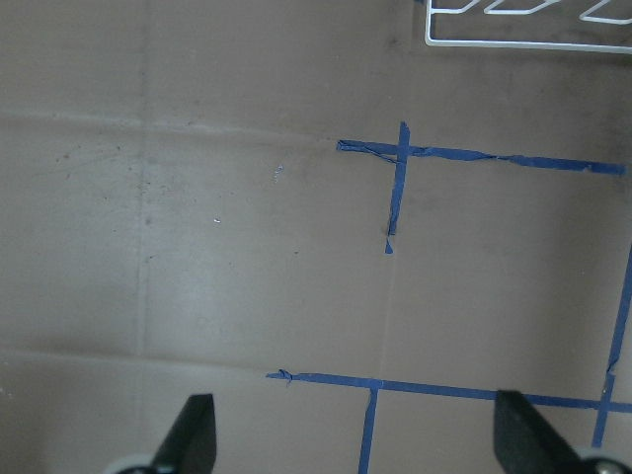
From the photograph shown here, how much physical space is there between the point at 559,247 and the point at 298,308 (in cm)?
26.6

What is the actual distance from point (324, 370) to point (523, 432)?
369 mm

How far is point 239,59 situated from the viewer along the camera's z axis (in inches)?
17.15

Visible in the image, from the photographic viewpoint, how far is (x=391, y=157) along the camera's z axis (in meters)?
0.445

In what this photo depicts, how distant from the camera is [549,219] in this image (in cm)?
44.9

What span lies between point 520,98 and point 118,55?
15.15 inches

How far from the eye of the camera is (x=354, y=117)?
17.33 inches

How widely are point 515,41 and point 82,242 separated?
0.463 m

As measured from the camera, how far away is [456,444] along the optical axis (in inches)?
19.16

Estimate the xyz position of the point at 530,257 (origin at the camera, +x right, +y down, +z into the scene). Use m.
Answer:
(0.211, 0.020, 0.455)

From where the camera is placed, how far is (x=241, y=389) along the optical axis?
485 millimetres

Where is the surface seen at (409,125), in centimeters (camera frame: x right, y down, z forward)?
(8.7, -10.6, 44.0)

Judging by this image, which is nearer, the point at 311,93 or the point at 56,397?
the point at 311,93

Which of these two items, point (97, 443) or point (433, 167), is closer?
point (433, 167)

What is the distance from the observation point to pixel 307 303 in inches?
18.48

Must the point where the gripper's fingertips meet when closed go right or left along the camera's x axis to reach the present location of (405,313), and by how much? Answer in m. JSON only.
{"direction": "right", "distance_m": 0.077}

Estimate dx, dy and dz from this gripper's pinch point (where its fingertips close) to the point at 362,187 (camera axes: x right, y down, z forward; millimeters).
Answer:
(32, -107, 290)

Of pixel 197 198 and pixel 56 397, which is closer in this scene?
pixel 197 198

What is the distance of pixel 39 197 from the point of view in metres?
0.461

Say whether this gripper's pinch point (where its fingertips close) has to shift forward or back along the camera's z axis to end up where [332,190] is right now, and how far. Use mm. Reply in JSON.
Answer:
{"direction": "forward", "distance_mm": 291}

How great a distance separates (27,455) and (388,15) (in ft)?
1.964

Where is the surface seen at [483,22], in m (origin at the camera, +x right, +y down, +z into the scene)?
(0.152, -0.198, 0.423)

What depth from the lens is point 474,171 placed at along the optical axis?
1.459 feet

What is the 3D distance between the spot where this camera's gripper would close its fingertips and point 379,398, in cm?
34.5

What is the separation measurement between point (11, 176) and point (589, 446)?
2.161 feet
